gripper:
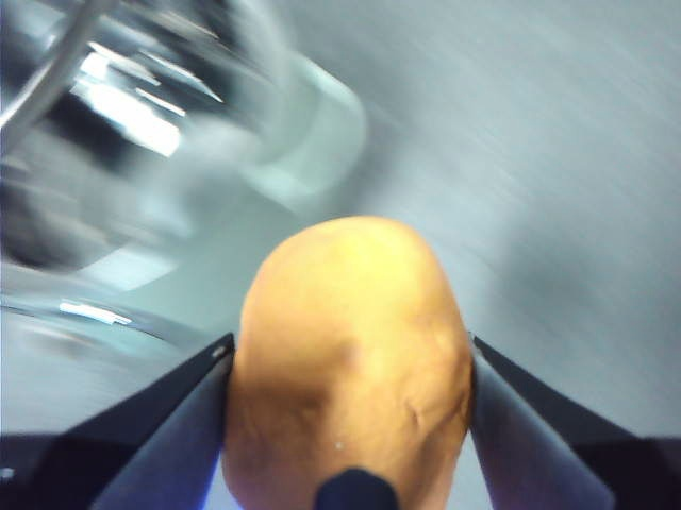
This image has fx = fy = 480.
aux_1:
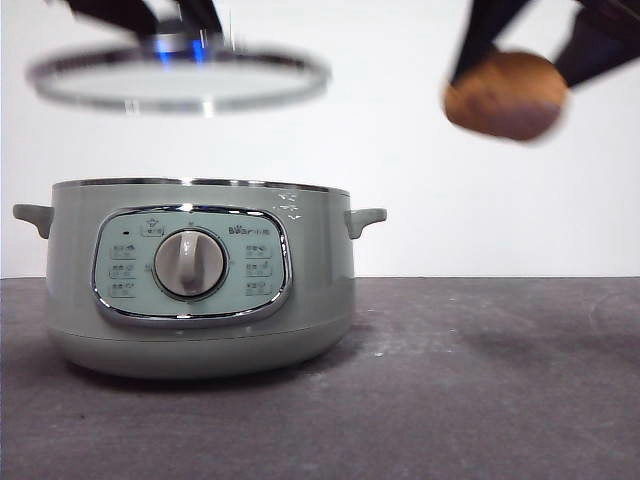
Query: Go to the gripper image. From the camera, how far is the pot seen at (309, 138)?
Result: roughly 26.2 cm
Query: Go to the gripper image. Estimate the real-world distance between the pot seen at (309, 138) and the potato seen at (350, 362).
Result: roughly 19.2 cm
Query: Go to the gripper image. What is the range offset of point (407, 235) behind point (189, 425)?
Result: roughly 2.1 cm
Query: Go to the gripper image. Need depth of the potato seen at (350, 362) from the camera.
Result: roughly 9.1 cm
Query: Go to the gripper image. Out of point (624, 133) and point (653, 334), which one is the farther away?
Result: point (624, 133)
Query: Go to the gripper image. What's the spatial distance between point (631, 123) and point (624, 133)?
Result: roughly 0.9 cm
